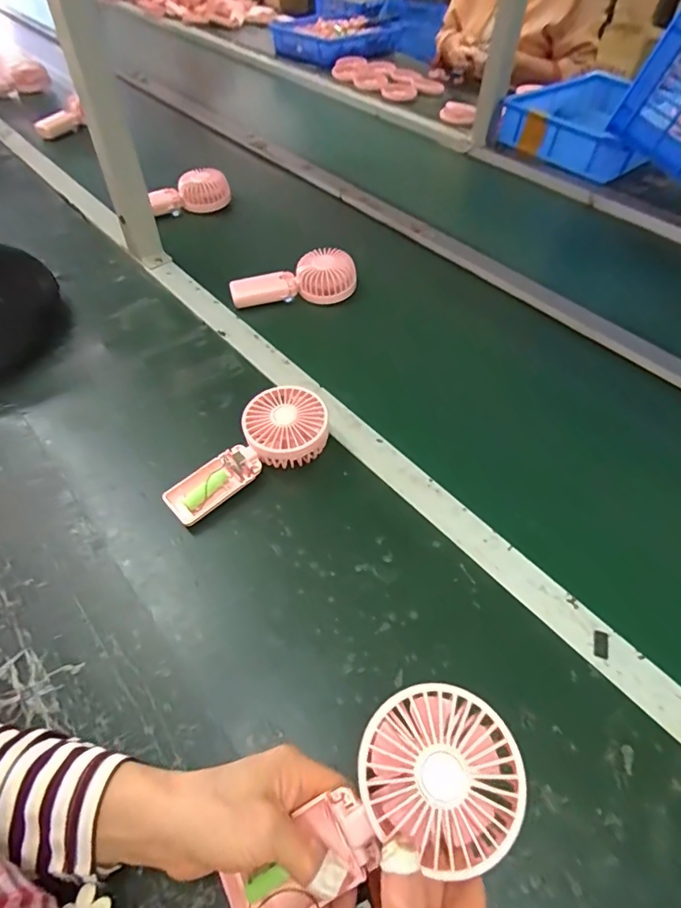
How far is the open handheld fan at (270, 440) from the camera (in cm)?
50.2
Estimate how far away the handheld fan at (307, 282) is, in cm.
69.7
